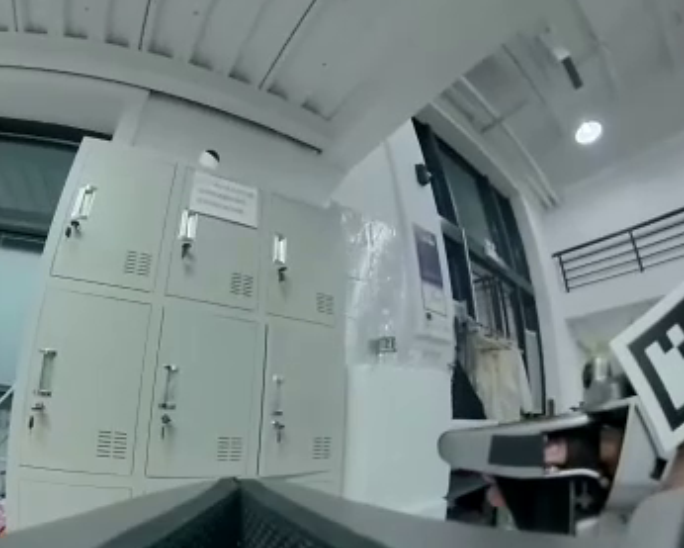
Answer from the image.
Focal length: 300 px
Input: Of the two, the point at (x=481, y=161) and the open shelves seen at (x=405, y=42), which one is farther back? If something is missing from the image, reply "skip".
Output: skip
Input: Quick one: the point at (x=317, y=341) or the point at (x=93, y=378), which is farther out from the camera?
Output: The point at (x=317, y=341)
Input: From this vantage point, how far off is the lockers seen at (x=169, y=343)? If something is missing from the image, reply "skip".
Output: 616 millimetres
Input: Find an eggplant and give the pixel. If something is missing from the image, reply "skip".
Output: skip
